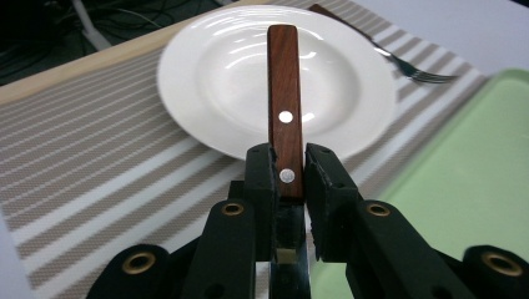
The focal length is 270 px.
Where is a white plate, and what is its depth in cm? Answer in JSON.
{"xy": [225, 80], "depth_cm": 26.8}
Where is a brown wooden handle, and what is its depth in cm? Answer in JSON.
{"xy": [285, 94], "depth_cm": 11.0}
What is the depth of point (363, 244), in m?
0.064
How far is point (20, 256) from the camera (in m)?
0.176
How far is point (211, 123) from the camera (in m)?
0.211
